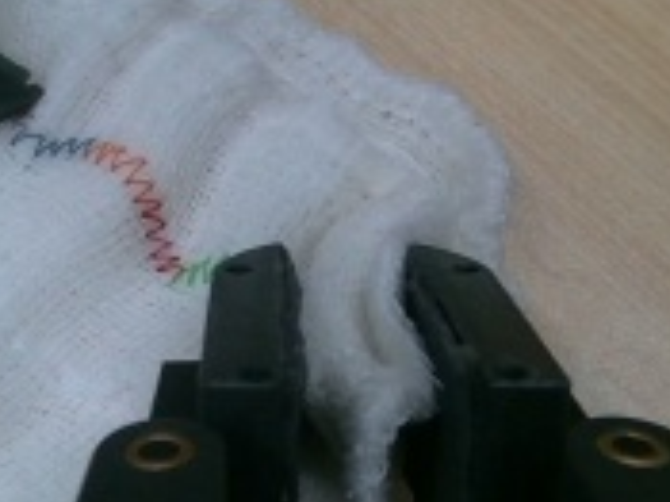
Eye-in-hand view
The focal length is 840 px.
The camera sees the spot at (652, 469) at a depth of 6.5 cm.
The spot at (338, 147) appears at a camera distance of 9.9 cm.
From the viewpoint of this photo, the spot at (319, 308) is 8.7 cm away.
The z-distance from the camera to the spot at (434, 5) is 14.0 cm.
Seen from the camera, of the spot at (166, 396) and the spot at (32, 93) the further one is the spot at (32, 93).
The real-world distance between the spot at (434, 5) and the spot at (499, 327) is approximately 8.0 cm.
From the viewpoint of this photo, the spot at (499, 327) is 7.7 cm away.
